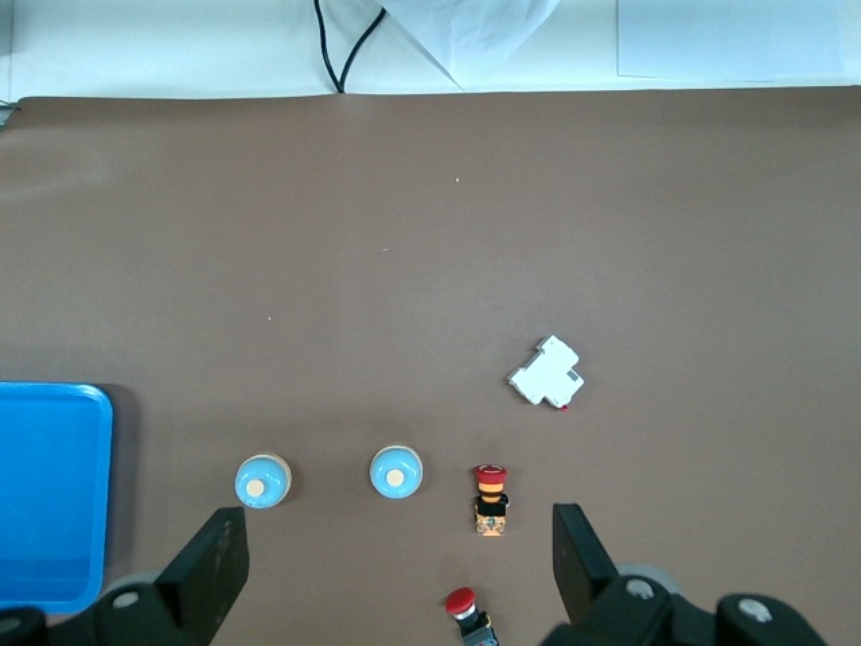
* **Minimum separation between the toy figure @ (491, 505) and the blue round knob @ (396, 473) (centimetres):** 6.5
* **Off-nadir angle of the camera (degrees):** 3
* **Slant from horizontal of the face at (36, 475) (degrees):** 0
